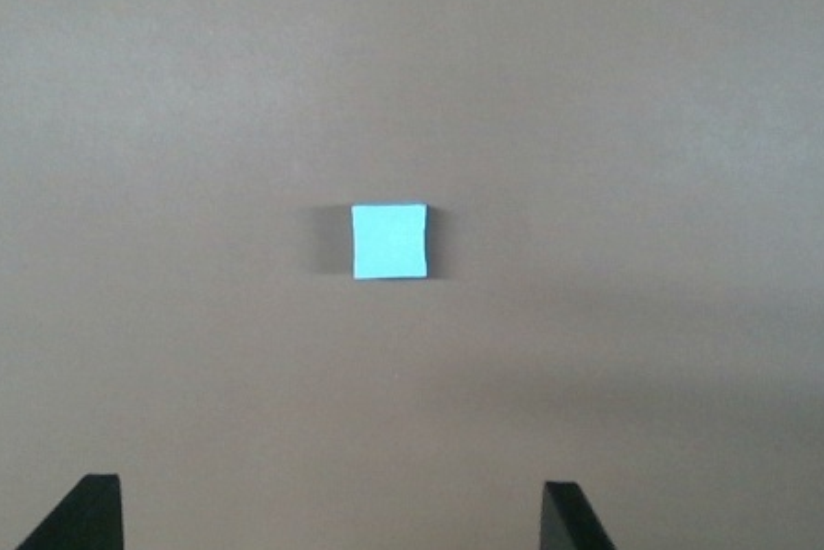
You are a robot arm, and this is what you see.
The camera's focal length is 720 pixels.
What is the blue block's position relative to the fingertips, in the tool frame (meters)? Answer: 0.02 metres to the right, 0.04 metres up, 0.43 metres forward.
